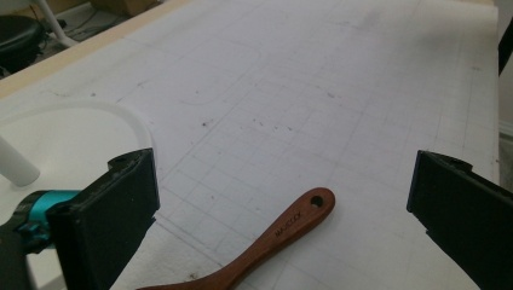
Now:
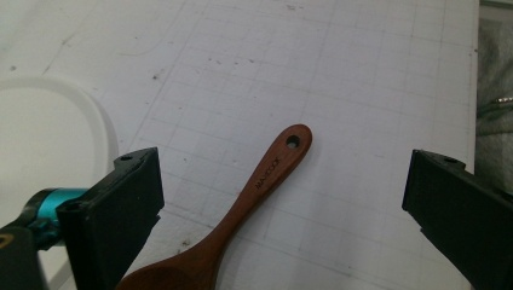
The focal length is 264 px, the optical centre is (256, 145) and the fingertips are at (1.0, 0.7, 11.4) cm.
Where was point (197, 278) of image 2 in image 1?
out of view
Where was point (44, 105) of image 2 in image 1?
[107, 125]
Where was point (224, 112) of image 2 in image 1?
[257, 165]
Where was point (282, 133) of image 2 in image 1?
[307, 192]
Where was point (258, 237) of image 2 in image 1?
[266, 288]
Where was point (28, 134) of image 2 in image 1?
[85, 145]
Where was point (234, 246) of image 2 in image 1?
out of view
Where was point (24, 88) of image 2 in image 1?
[97, 110]
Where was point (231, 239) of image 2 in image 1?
[239, 282]
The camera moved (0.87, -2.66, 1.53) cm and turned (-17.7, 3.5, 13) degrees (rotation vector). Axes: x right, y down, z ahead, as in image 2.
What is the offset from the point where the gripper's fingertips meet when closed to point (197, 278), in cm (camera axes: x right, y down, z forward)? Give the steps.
Match in image 1: out of view, so can't triangulate
Estimated depth ≈ 15.6 cm
Right of the camera = (x - centre x) * depth / focal length = (197 - 256) * 15.6 / 264 = -3.5 cm
Down from the camera = (y - centre y) * depth / focal length = (278 - 145) * 15.6 / 264 = 7.9 cm
Offset = (right, down, depth) - fingertips = (-3.5, 7.9, 15.6) - (1.0, 0.7, 11.4) = (-4.5, 7.2, 4.2) cm
Would closing now pinch that exact spot? no
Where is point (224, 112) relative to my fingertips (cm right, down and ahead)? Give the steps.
Match in image 1: (257, 165)
Lens distortion: small
Corrected for the turn = (257, 165) rotated by (17.7, -3.5, -13) degrees = (236, 84)
Shift in y = 84 - 112 = -28 px
Pixels from centre = 84 - 145 = -61 px
Depth = (focal length * move down - pixels from centre * move ahead) / shift = (264 * (-2.66) - (-61) * 1.53) / (-28) = (-702.24 - (-93.33)) / (-28) = -608.91 / (-28) = 21.7 cm
Right of the camera = (x - centre x) * depth / focal length = (224 - 256) * 21.7 / 264 = -2.6 cm
Down from the camera = (y - centre y) * depth / focal length = (112 - 145) * 21.7 / 264 = -2.7 cm
Offset = (right, down, depth) - fingertips = (-2.6, -2.7, 21.7) - (1.0, 0.7, 11.4) = (-3.6, -3.4, 10.3) cm
Would closing now pinch that exact spot? no
